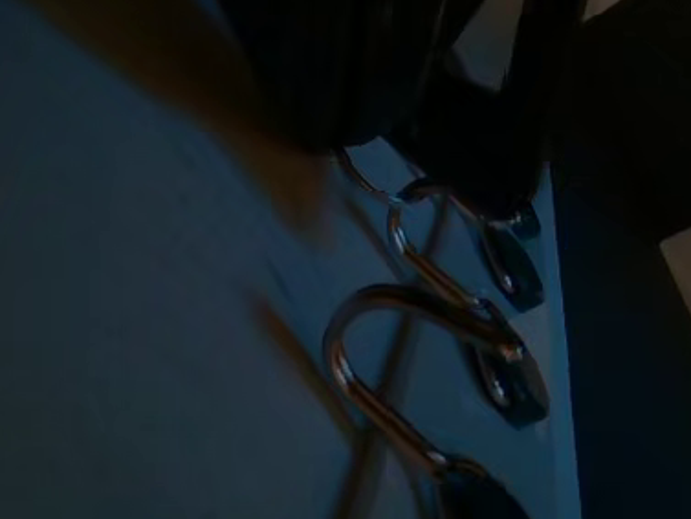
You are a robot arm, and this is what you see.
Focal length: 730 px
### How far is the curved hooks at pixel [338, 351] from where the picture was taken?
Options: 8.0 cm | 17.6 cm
8.0 cm

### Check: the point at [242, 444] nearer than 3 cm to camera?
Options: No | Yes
No

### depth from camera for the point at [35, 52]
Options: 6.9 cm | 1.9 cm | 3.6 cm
6.9 cm

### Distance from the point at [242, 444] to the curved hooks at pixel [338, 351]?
1.8 cm.

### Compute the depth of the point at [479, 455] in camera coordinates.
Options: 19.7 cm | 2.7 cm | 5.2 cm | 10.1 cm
10.1 cm

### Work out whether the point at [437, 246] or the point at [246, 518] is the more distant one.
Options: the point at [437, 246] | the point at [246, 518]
the point at [437, 246]

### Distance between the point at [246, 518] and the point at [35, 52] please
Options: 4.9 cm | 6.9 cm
4.9 cm

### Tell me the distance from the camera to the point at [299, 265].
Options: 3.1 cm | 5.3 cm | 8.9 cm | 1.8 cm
8.9 cm

